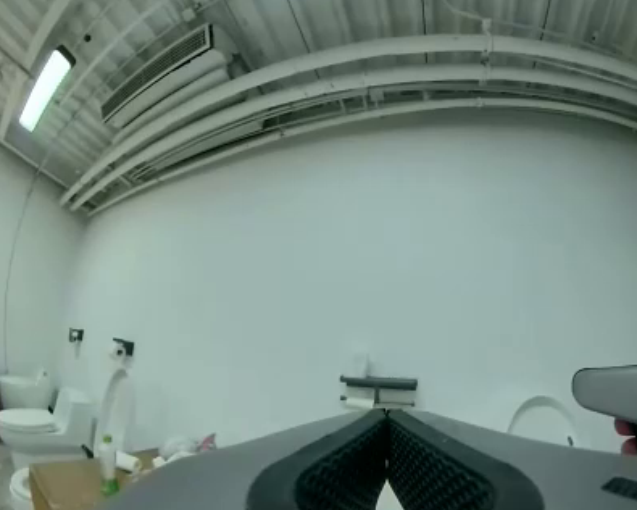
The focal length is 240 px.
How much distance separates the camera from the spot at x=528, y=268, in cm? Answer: 87.5 centimetres
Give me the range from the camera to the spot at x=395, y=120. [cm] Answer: 158.4 centimetres
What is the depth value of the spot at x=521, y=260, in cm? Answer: 90.4 centimetres
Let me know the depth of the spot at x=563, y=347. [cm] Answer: 66.6 centimetres
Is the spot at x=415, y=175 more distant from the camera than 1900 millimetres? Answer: no
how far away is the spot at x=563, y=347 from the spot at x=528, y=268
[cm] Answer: 41.4 centimetres
